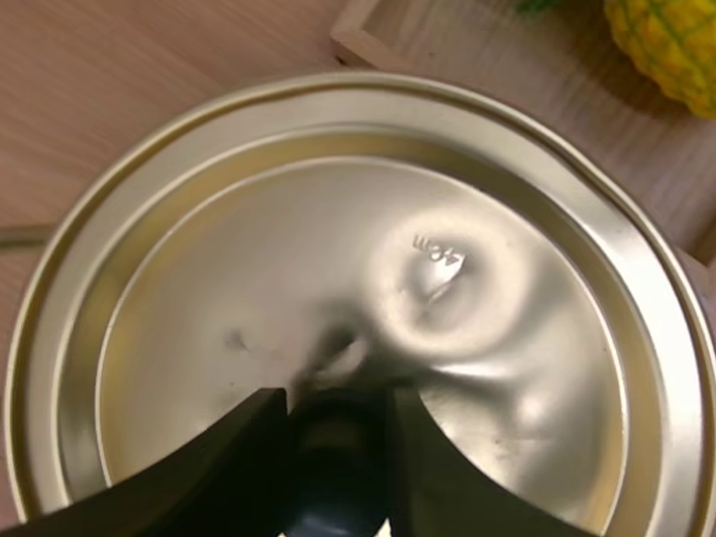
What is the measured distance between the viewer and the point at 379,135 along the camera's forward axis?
0.412 ft

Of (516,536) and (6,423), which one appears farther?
(6,423)

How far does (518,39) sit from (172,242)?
0.456 ft

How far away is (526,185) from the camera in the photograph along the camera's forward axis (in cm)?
12.1

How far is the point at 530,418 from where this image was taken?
0.130m

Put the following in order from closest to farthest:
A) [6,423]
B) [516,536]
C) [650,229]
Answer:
[516,536], [650,229], [6,423]

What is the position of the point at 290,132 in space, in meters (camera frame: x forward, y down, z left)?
(0.128, -0.032, 0.016)

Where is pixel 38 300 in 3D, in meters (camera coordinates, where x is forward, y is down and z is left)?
(0.136, 0.008, 0.078)

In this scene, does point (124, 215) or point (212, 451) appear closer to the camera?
point (212, 451)

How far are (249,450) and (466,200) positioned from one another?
7.3 centimetres

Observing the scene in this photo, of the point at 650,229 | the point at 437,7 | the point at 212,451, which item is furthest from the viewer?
the point at 437,7

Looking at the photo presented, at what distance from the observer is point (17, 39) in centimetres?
21.6

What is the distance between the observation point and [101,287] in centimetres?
13.8

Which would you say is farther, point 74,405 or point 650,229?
point 74,405

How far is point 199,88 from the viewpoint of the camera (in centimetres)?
21.2

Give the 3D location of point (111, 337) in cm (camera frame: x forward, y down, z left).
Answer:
(14.3, 1.8, 6.3)

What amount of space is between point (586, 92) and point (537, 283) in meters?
0.101

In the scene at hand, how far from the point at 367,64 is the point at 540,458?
0.136m

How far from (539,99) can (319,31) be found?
0.086m

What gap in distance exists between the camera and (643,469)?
12.0cm

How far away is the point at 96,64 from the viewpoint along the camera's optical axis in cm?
21.4

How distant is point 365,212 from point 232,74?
112 mm

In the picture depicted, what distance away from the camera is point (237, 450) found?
0.310ft
